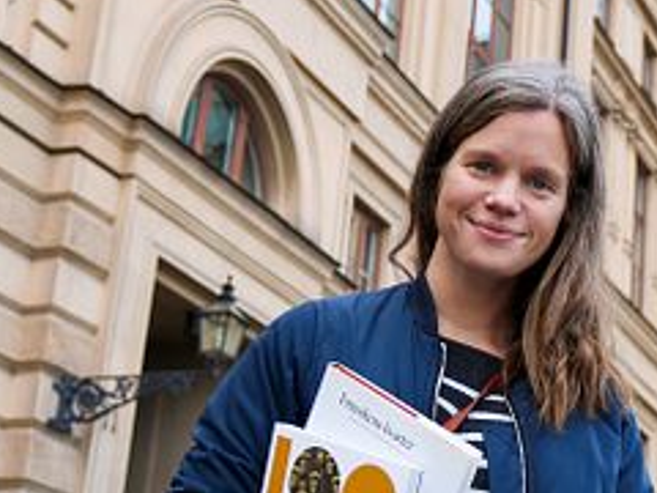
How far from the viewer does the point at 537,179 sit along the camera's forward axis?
10.0 feet

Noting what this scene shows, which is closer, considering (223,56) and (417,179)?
(417,179)

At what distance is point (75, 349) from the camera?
14.4 m

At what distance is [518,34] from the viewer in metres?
25.7

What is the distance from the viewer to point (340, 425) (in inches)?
106

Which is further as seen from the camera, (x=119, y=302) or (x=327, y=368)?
(x=119, y=302)

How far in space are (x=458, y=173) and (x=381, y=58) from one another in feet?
56.0

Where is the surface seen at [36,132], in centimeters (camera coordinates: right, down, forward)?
(-247, -97, 1451)

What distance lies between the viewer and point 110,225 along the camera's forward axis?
588 inches

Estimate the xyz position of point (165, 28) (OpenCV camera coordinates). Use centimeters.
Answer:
(-151, -204, 1578)

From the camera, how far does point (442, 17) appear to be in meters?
22.3

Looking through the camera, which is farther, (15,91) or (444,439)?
(15,91)

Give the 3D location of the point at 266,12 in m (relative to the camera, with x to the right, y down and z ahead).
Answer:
(-0.63, -2.43, 17.39)

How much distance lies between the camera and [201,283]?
16.1 metres

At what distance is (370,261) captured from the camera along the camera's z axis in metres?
20.7

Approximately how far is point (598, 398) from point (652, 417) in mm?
28082

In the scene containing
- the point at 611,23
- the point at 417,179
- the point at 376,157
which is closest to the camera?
the point at 417,179

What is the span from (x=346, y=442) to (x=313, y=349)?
1.13ft

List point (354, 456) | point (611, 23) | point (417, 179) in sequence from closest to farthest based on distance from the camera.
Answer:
point (354, 456)
point (417, 179)
point (611, 23)

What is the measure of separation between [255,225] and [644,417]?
15.2 m

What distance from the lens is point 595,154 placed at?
10.3 feet

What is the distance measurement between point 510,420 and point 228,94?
1463 cm

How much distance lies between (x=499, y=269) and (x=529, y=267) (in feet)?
0.38
